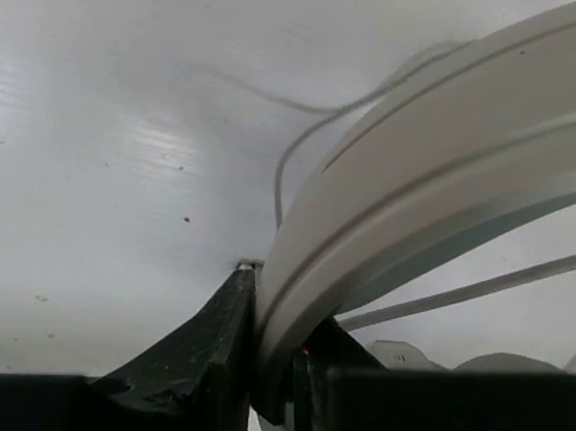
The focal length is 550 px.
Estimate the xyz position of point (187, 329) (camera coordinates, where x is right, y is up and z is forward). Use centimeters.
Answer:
(-1.9, -2.1, 10.2)

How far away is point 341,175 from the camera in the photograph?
3.76 inches

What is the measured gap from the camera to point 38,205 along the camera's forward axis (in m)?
0.348

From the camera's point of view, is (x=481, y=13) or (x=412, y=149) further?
(x=481, y=13)

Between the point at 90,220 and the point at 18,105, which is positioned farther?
the point at 90,220

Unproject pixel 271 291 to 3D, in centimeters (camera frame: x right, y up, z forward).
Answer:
(-0.3, -1.5, 10.5)

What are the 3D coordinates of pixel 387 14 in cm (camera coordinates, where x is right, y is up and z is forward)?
(6.3, 12.8, 35.0)

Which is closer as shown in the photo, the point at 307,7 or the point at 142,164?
the point at 307,7

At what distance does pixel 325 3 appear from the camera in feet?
1.090

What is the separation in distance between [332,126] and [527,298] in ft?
1.220

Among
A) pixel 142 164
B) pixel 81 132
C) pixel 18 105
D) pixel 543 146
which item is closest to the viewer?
pixel 543 146

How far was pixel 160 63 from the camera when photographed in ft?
1.051

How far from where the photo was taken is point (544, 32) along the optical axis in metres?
0.079

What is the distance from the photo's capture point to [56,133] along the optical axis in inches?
12.77

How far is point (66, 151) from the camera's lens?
0.333 m

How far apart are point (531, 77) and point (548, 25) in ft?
0.036

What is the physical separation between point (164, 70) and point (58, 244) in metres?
0.140

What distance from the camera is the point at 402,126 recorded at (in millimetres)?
87

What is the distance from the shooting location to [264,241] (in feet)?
1.415

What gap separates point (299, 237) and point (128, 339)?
0.383 m

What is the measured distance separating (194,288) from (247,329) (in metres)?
0.327

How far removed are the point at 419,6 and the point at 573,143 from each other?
316 millimetres

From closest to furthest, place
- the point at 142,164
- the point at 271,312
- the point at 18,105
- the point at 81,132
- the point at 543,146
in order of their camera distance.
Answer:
the point at 543,146 < the point at 271,312 < the point at 18,105 < the point at 81,132 < the point at 142,164
